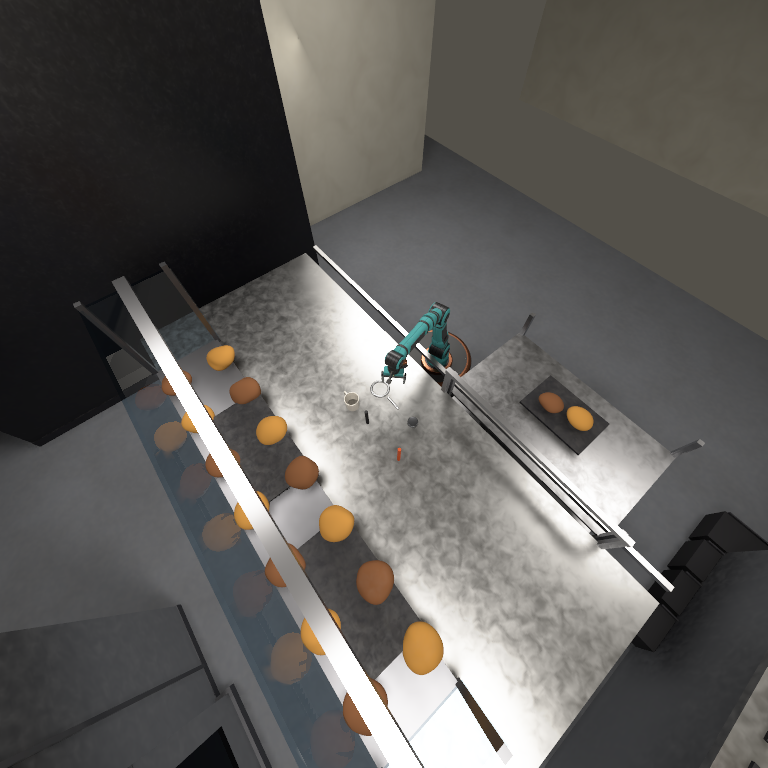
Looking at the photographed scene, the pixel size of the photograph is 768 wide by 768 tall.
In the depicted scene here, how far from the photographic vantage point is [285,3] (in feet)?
9.150

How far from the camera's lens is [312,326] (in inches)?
95.99

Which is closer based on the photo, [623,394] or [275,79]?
[275,79]

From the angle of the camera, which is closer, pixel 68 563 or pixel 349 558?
pixel 349 558

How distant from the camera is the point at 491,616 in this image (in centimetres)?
160.8

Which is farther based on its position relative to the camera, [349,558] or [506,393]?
[506,393]

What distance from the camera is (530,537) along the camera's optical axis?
5.800 ft

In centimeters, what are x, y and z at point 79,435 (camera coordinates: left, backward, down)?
(271.4, -308.1, 45.9)

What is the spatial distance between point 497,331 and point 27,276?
145.42 inches

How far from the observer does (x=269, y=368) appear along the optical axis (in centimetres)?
227.5

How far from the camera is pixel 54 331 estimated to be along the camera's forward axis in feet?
8.135

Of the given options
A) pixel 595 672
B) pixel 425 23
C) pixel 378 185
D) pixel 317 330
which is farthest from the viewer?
pixel 378 185

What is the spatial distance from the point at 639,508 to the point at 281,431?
2.806 m

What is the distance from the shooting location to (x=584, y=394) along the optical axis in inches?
87.80

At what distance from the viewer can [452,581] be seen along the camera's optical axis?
167.8 cm

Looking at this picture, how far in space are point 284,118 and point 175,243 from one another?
120.6 centimetres

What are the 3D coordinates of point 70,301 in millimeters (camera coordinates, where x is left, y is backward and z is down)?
(2188, -2413, -576)

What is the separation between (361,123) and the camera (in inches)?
153.72

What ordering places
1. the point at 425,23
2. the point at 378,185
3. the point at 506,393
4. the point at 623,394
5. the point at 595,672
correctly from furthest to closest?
the point at 378,185
the point at 425,23
the point at 623,394
the point at 506,393
the point at 595,672

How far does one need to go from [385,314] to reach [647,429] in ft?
8.363

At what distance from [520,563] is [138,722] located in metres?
1.928

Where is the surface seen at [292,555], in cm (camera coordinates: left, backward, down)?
(29.1, -110.0, 54.6)

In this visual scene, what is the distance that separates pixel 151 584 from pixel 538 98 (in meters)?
8.156
